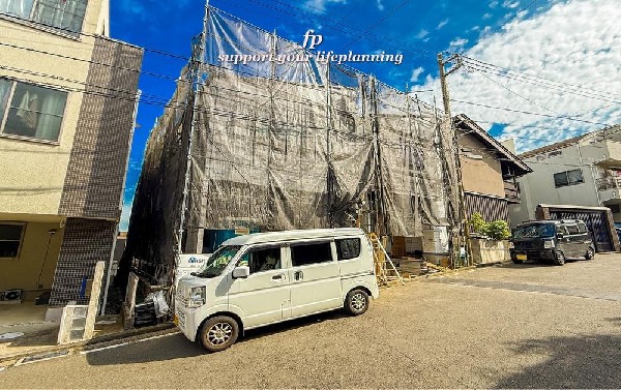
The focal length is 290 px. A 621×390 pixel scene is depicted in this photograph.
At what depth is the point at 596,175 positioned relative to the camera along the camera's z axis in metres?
24.1

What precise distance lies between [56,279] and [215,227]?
402 centimetres

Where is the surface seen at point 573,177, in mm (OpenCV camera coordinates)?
(23249, -1553, 25281)

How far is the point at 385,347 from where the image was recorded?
16.0ft

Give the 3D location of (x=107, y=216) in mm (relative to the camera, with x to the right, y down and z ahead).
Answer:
(-5292, 566, 7453)

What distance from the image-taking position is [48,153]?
23.6 feet

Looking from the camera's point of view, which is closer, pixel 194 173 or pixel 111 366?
pixel 111 366

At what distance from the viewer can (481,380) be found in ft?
12.0

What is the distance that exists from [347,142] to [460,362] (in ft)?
27.6

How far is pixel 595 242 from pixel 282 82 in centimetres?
2226

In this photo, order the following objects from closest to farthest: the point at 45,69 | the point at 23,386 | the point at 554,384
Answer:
the point at 554,384
the point at 23,386
the point at 45,69

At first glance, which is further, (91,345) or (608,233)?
(608,233)

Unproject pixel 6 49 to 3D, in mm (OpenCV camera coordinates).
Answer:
(-7577, -3640, 7145)

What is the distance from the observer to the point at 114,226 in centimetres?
787

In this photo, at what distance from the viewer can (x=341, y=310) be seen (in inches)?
283

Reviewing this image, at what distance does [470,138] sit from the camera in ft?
65.7

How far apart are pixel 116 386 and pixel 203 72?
7.95 m

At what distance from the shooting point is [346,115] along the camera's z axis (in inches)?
458

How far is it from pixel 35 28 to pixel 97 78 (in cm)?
174

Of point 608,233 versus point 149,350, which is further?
point 608,233

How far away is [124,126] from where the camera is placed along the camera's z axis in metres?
8.08

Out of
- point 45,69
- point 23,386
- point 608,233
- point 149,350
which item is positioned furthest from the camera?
point 608,233

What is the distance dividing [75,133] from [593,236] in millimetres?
27189
